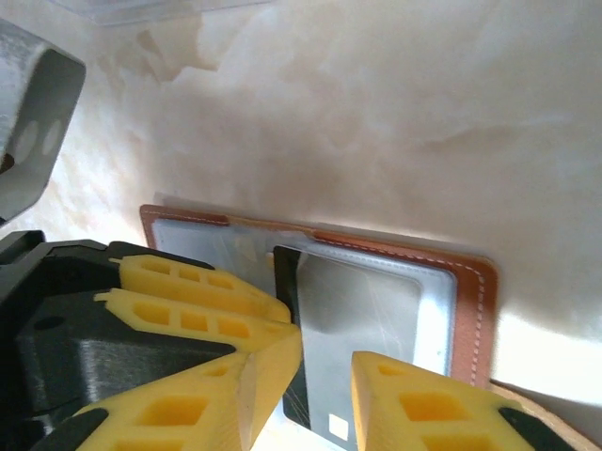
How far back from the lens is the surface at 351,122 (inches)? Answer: Looking through the camera, the surface at 351,122 is about 4.3 in away.
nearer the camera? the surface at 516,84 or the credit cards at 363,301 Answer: For the surface at 516,84 versus the credit cards at 363,301, closer to the camera is the surface at 516,84.
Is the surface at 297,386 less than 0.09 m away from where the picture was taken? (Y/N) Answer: N
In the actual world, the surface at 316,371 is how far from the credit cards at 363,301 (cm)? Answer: The distance separating the surface at 316,371 and the credit cards at 363,301 is roughly 4.4 cm.
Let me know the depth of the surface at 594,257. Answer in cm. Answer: The surface at 594,257 has a depth from the camera of 8.5 cm.
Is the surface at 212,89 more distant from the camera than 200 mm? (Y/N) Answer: N
